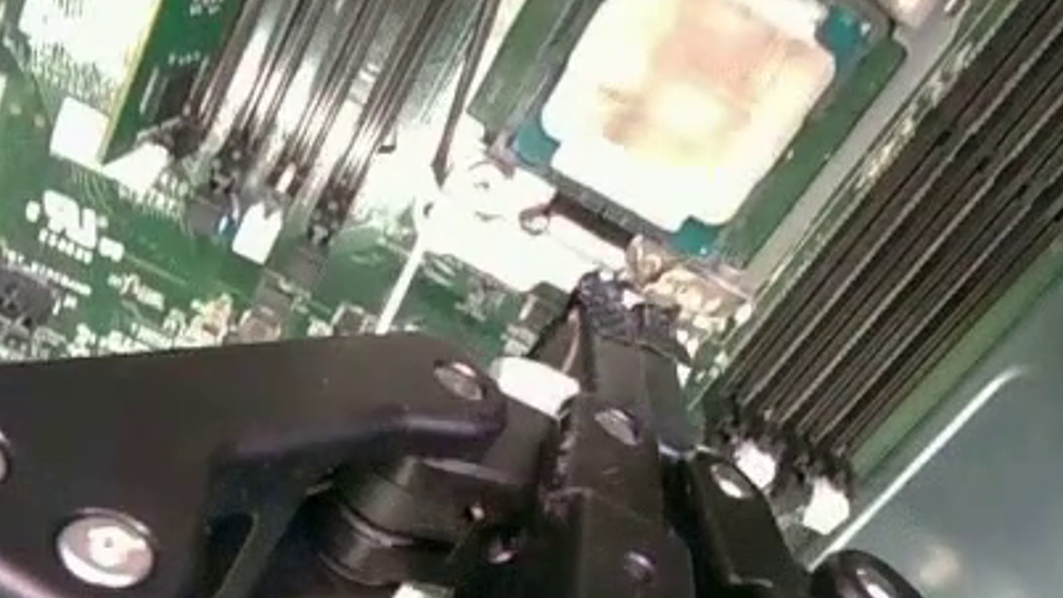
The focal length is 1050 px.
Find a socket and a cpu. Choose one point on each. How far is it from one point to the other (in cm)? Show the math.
Socket: pixel (567, 157), depth ≈ 19.9 cm
Cpu: pixel (712, 51), depth ≈ 18.7 cm
Difference in the image plane ≈ 3.0 cm
Depth difference = 19.9 - 18.7 = 1.2 cm
Total distance = √(difference in the image plane² + depth difference²) = √(3.0² + 1.2²) = 3.2 cm
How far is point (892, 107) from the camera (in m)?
0.198
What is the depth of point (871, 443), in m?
0.240
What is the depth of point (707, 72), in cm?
18.9
